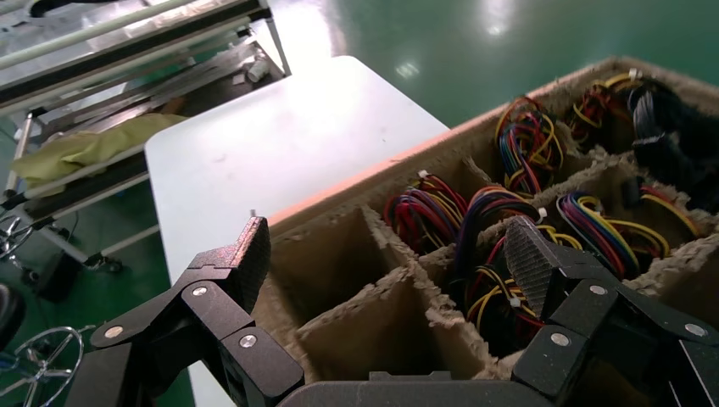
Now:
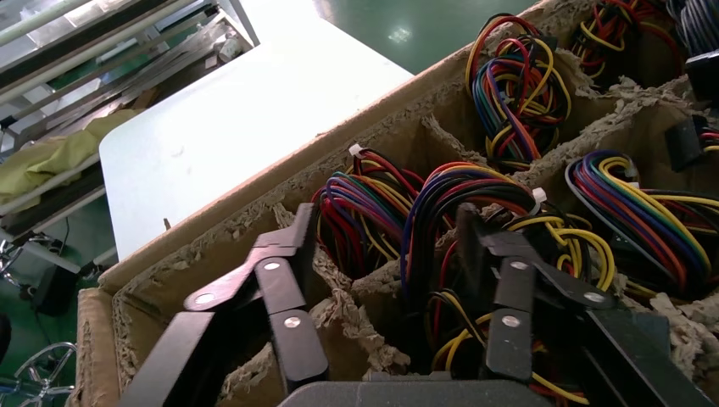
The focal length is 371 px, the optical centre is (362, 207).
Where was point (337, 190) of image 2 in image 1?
[413, 198]
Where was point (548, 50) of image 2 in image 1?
[550, 123]
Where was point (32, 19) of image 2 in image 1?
[96, 28]
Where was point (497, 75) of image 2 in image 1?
[516, 135]
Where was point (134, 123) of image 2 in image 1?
[178, 129]
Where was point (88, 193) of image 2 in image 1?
[110, 187]
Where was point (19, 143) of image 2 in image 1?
[46, 133]
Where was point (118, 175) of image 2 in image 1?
[163, 172]
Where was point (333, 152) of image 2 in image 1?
[403, 173]
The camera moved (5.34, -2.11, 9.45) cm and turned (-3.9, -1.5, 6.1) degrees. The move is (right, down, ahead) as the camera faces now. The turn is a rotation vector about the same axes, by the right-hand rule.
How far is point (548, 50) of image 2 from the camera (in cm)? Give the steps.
Same point in image 1: (550, 123)
Lens distortion: small
Without the rotation = (550, 123) rotated by (3.9, 1.5, -6.1) degrees = (555, 74)
Disparity in y = 74 - 50 = 24 px
Pixels from centre = 74 - 207 = -133 px
Depth = (focal length × move down - pixels from centre × move ahead) / disparity = (371 × (-2.11) - (-133) × 9.45) / 24 = (-782.81 - (-1256.85)) / 24 = 474.04 / 24 = 19.8 cm
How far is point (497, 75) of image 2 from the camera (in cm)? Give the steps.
Same point in image 1: (516, 135)
Lens distortion: small
Without the rotation = (516, 135) rotated by (3.9, 1.5, -6.1) degrees = (520, 90)
Disparity in x = 520 - 497 = 23 px
Pixels from centre = 520 - 362 = 158 px
Depth = (focal length × move right - pixels from centre × move ahead) / disparity = (371 × 5.34 - 158 × 9.45) / 23 = (1981.14 - 1493.1) / 23 = 488.04 / 23 = 21.2 cm
